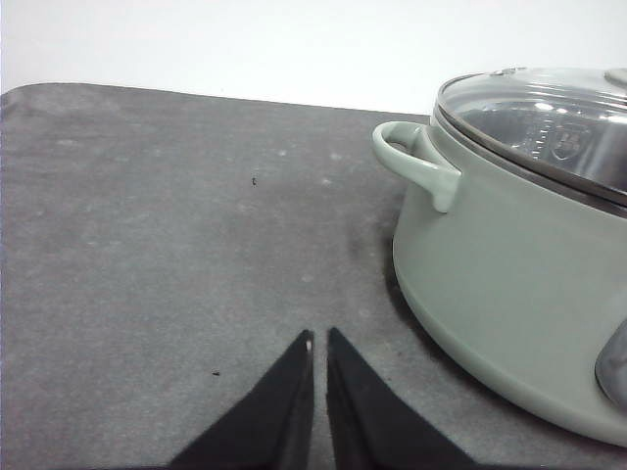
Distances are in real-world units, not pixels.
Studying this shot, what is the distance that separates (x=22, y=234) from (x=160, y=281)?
0.124 m

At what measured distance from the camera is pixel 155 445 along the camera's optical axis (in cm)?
21.7

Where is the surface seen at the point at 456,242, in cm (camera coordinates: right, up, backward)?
(6.9, -0.4, -23.6)

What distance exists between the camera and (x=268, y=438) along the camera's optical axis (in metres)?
0.078

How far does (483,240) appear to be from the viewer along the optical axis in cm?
22.0

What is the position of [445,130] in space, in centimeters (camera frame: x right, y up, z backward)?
(6.5, 5.7, -24.5)

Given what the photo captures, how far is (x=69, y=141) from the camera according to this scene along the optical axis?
0.496 m

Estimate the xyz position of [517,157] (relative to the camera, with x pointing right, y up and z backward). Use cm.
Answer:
(8.6, 3.5, -20.0)

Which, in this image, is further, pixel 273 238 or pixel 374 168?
pixel 374 168

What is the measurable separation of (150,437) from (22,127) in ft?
1.487

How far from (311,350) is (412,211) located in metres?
0.180

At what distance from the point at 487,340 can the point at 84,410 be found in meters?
0.210

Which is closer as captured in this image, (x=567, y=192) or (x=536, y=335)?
(x=567, y=192)

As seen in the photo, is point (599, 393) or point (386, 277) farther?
point (386, 277)

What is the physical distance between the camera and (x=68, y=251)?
1.096ft

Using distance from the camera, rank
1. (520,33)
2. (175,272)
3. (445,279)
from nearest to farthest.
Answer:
(445,279) < (175,272) < (520,33)

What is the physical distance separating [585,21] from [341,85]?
377 mm

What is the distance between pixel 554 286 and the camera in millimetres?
199

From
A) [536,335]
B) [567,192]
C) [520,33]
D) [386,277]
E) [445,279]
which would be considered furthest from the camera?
[520,33]

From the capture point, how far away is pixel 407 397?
25.6 centimetres

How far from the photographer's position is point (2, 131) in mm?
499

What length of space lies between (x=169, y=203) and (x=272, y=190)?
10.1 cm

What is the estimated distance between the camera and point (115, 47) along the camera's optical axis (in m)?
0.652
